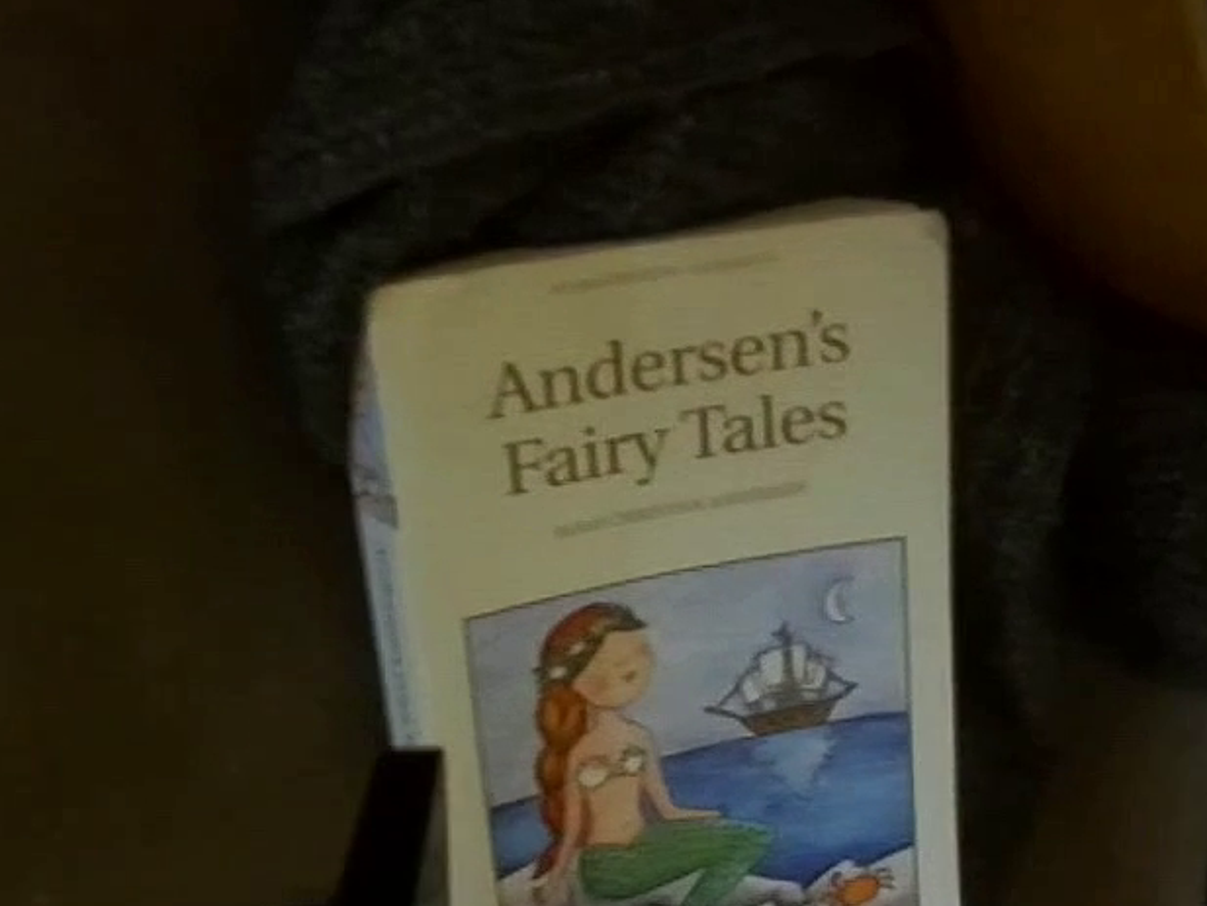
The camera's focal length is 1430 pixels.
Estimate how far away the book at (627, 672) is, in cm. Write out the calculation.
Actual size: about 13.3 cm
Edges: (384, 686), (956, 654)
Size in pixels = sqrt((956 - 384)^2 + (686 - 654)^2) = 573 px
Distance from the camera = focal length * actual size / size in pixels = 1430 * 13.3 / 573 = 33.2 cm
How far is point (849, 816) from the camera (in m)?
0.35
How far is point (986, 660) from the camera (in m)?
0.36
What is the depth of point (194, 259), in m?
0.30
